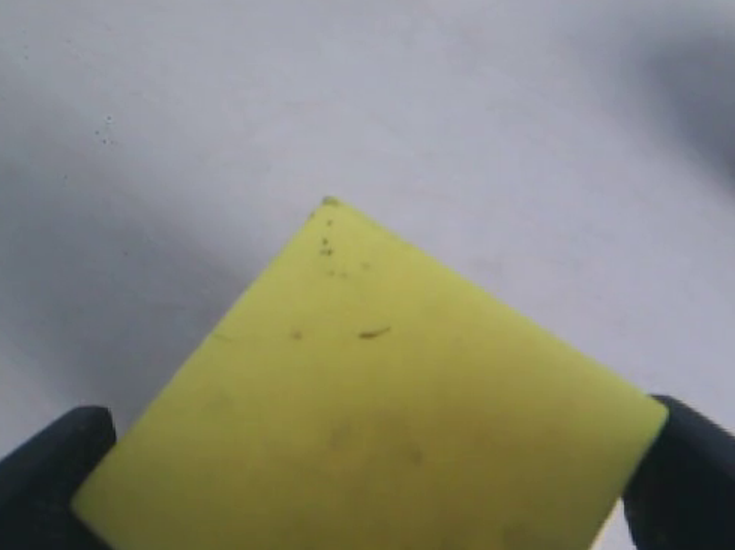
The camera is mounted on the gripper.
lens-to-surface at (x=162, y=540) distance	9.5 centimetres
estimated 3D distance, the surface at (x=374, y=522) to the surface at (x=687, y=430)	4.5 centimetres
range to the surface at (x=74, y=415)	11.4 centimetres
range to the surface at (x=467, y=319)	10.6 centimetres
